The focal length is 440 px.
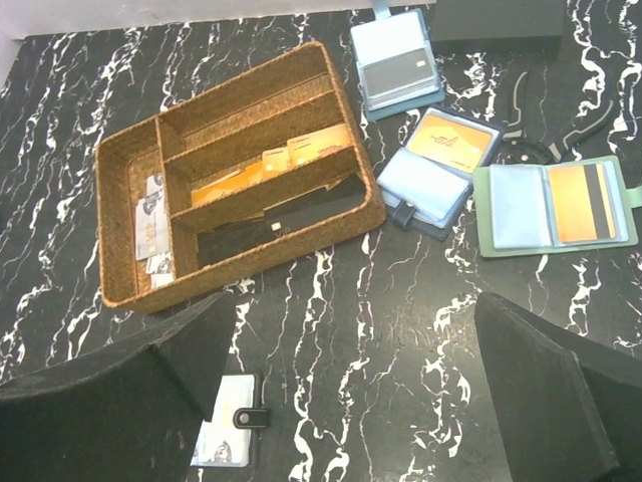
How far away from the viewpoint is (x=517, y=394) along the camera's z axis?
0.352ft

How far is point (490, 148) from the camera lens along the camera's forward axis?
1.628ft

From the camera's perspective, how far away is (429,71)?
553 mm

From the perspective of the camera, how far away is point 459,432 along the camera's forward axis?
422mm

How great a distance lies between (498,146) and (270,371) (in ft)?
1.233

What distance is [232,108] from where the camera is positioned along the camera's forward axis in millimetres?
638

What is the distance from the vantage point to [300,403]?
0.487 m

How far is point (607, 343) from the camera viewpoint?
401mm

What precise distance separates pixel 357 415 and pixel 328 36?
0.523 meters

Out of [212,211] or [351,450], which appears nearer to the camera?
[351,450]

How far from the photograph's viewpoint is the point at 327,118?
0.574 metres

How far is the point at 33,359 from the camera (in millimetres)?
634

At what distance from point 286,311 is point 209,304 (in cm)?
40.0

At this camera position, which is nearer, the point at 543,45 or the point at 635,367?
the point at 635,367

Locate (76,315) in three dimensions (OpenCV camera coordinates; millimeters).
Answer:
(-339, 104, 634)

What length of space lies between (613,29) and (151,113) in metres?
0.662

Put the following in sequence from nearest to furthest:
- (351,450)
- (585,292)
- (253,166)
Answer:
(585,292), (351,450), (253,166)

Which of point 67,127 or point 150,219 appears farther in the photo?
point 67,127

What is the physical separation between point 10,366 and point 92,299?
15.1 cm

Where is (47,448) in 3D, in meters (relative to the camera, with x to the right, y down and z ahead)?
(-0.042, 0.032, 0.070)

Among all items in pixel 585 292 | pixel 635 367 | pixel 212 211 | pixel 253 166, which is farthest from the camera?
pixel 253 166

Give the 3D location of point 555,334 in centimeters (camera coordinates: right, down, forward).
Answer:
(5.4, 2.2, 9.6)

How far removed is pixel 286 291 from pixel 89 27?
664 millimetres
